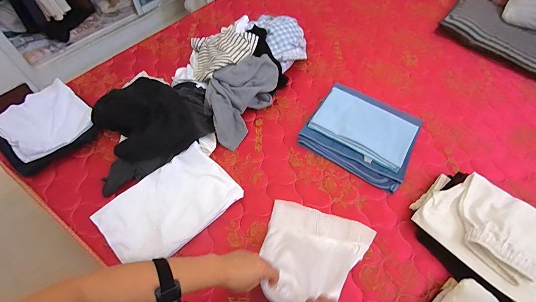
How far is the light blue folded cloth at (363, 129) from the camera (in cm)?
86.6
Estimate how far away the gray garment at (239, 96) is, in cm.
91.2
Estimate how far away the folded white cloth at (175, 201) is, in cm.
71.4
